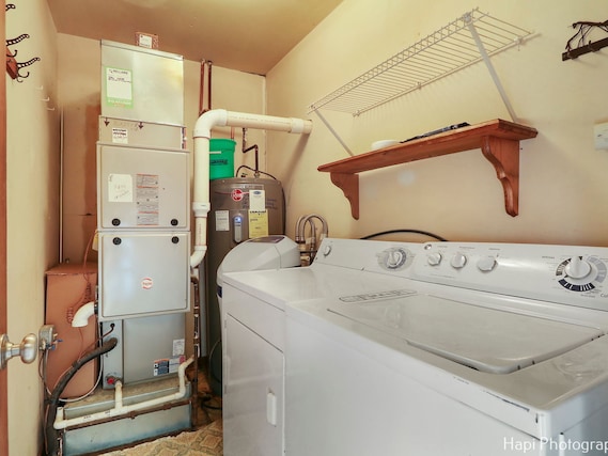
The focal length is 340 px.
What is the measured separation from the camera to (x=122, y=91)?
73.8 inches

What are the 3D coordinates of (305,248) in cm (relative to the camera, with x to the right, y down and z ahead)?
(0, 12, 209)

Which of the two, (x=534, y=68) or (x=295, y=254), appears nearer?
(x=534, y=68)

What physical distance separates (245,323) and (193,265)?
91cm

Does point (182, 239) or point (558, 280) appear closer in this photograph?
point (558, 280)

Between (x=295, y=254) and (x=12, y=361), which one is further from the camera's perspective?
(x=295, y=254)

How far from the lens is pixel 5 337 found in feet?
2.15

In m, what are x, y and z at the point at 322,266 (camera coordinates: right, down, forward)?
(0.09, 0.19, 1.69)

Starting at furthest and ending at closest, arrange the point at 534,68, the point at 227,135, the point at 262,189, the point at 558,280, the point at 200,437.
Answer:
the point at 227,135 → the point at 262,189 → the point at 200,437 → the point at 534,68 → the point at 558,280

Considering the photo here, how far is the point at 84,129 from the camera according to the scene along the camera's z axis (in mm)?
2377

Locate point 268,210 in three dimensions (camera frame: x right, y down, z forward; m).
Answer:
(-0.25, -0.12, 2.43)

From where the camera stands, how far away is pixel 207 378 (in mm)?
2516

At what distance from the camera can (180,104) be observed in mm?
2021

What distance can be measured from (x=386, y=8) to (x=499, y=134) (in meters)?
1.04

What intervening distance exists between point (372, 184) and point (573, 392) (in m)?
1.39

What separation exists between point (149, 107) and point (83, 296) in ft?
3.70

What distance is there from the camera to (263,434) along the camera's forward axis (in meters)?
1.14

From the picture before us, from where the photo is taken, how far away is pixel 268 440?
1.11m

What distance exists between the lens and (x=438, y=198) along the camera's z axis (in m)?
1.43

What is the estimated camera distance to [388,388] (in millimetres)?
630

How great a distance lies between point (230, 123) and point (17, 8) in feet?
3.63

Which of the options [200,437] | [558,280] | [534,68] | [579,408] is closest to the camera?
[579,408]

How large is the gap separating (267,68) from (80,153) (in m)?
1.61
